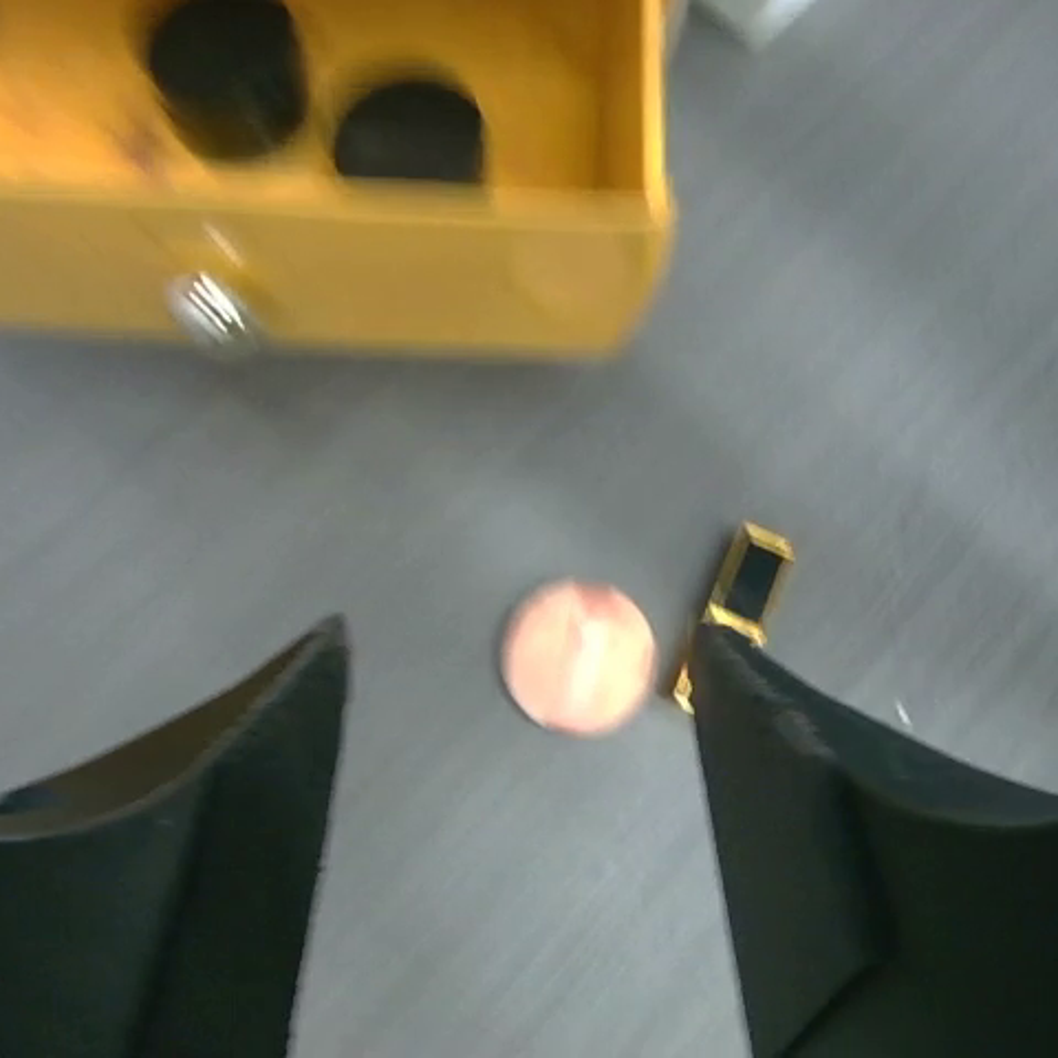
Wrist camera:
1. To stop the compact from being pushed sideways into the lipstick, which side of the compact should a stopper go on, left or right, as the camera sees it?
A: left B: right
B
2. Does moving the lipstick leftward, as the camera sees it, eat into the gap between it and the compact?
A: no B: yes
B
